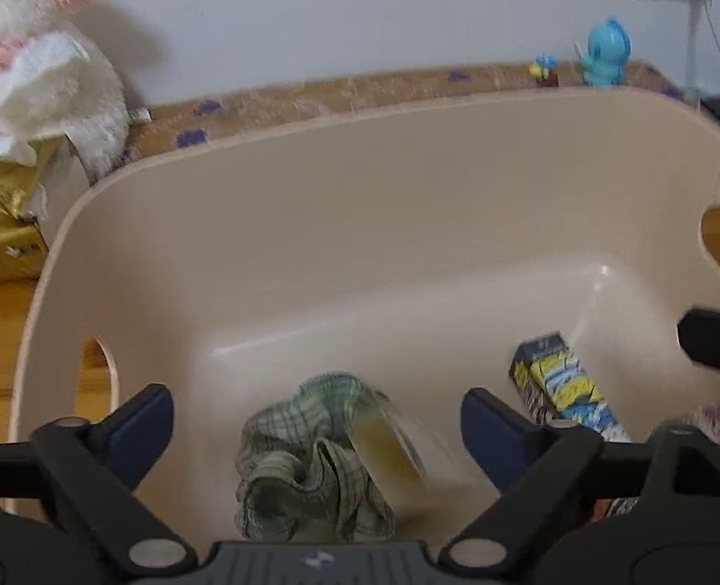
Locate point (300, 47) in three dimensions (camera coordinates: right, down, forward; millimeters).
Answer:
(-56, -239, 495)

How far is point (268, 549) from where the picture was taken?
0.205 ft

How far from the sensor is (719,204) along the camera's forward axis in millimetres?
227

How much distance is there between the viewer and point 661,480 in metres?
0.08

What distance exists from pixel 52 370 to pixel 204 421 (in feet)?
0.38

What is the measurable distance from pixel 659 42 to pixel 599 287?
17.54 inches

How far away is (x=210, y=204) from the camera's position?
0.769 ft

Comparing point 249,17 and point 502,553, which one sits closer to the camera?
point 502,553

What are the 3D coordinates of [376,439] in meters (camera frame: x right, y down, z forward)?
(0.007, 0.060, 0.218)

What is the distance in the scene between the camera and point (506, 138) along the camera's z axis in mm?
251

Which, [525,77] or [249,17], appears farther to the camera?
[525,77]

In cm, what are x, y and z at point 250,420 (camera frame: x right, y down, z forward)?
(-4.8, 5.7, 23.5)

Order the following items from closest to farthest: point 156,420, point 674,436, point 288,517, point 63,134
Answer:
1. point 674,436
2. point 156,420
3. point 288,517
4. point 63,134

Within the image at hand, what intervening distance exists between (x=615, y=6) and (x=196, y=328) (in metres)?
0.56

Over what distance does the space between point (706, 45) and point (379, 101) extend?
469 mm

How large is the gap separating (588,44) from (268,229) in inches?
16.77

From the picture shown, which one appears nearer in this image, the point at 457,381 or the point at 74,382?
the point at 74,382

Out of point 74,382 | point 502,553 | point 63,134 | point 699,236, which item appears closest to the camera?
point 502,553

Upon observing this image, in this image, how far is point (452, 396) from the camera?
26.7 centimetres

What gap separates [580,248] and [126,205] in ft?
0.81

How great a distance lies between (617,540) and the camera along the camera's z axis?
61 millimetres

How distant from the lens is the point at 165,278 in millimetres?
250

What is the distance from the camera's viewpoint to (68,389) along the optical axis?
0.16m
